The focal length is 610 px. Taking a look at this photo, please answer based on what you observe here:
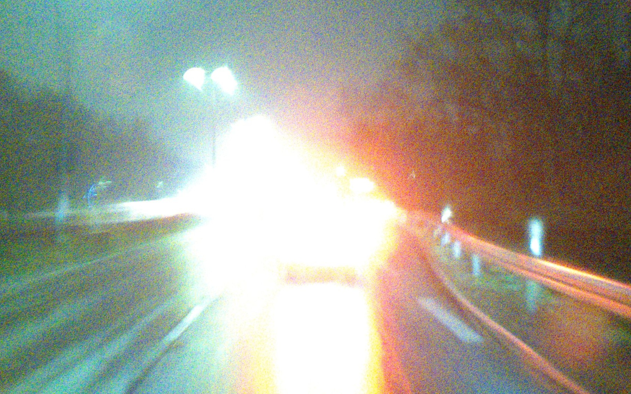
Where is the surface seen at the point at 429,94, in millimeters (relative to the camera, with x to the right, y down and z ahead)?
(5470, -4700, 29292)

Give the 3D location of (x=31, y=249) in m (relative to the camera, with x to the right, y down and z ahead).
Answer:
(-6.61, 1.18, 14.25)

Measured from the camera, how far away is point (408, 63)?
2898 cm

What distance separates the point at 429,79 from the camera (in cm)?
2790

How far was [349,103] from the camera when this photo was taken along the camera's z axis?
54383mm

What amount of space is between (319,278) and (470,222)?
2154 cm

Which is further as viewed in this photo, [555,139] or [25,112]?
[25,112]

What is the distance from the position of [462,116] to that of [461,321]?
2126 cm

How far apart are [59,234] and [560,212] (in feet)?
41.4

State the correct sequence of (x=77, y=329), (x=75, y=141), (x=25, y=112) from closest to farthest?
(x=77, y=329), (x=75, y=141), (x=25, y=112)

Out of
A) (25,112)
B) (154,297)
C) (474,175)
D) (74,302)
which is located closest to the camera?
(74,302)

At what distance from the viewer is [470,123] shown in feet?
89.4

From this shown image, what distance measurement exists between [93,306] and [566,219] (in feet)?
34.9

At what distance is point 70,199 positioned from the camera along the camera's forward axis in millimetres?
16905

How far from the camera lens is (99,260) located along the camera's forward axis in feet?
47.5

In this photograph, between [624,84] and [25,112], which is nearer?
[624,84]

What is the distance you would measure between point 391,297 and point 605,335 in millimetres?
3330

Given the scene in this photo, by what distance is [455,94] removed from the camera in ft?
85.1

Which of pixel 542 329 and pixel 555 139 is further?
pixel 555 139

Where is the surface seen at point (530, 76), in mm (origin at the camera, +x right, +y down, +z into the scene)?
(7121, -3800, 20200)

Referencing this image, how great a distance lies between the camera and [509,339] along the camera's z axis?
682 centimetres

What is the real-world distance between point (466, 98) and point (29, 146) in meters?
33.8

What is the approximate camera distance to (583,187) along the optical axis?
14672 millimetres
